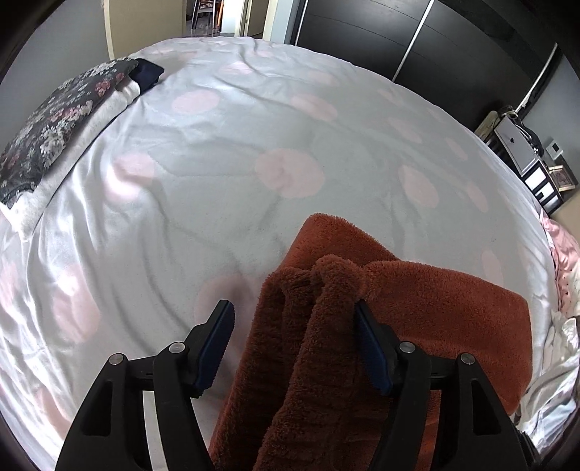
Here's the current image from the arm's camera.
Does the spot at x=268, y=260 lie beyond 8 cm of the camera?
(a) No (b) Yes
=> (b) Yes
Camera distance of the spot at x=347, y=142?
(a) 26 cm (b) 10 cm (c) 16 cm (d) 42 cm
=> (a) 26 cm
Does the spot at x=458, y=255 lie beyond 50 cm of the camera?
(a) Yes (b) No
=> (b) No
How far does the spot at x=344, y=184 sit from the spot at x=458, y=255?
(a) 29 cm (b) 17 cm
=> (b) 17 cm
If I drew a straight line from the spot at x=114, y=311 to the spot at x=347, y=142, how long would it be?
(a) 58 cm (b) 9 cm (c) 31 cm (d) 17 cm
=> (c) 31 cm
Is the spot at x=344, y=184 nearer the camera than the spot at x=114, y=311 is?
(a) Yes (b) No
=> (b) No
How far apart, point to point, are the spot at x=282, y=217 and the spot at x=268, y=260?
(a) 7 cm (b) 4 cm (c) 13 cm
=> (b) 4 cm
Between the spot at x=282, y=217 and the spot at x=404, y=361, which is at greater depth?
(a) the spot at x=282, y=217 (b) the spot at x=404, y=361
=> (a) the spot at x=282, y=217
